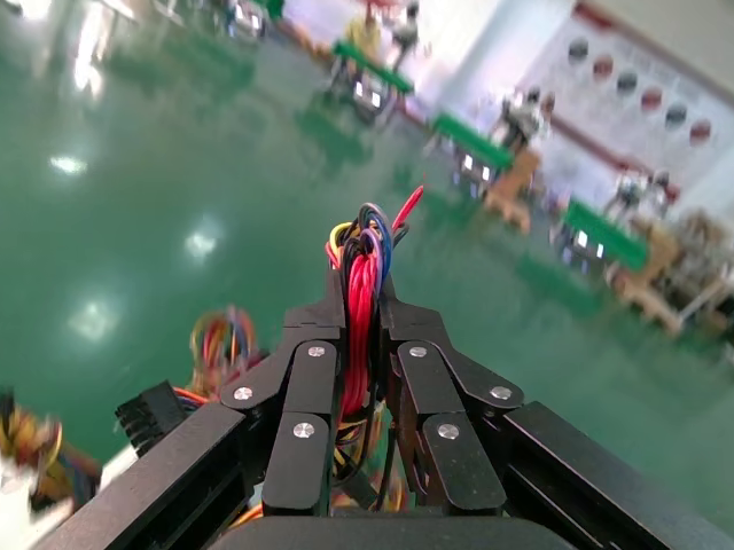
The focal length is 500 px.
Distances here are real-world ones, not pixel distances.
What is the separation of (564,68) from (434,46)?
1.001 metres

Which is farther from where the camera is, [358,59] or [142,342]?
[358,59]

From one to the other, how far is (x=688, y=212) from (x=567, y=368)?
7.294ft

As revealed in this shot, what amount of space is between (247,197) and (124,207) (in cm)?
68.5

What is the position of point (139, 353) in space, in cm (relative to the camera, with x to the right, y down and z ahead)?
(-75.6, 26.1, 159.6)

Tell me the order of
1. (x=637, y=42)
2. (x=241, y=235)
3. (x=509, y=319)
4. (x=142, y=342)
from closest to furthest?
1. (x=142, y=342)
2. (x=241, y=235)
3. (x=509, y=319)
4. (x=637, y=42)

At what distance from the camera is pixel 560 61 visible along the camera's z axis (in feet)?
12.827

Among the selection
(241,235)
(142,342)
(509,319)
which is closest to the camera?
(142,342)

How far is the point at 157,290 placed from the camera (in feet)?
6.021

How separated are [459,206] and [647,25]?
5.897 feet

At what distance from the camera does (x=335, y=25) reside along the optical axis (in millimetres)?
4136

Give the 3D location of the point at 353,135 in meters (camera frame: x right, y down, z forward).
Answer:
(-0.116, -1.125, 4.059)

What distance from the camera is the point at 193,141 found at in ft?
9.044

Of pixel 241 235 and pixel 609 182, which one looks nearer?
pixel 241 235

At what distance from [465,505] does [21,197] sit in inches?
88.38

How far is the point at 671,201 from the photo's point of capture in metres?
4.263

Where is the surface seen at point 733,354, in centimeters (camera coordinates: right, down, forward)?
(303.7, 66.6, 439.2)

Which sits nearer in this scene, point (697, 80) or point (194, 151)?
point (194, 151)

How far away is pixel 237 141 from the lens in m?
3.024

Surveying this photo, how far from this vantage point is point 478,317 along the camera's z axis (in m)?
2.892

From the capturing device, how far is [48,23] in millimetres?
2955

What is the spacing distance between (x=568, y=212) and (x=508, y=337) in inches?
75.27

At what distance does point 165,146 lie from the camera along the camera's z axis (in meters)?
2.585
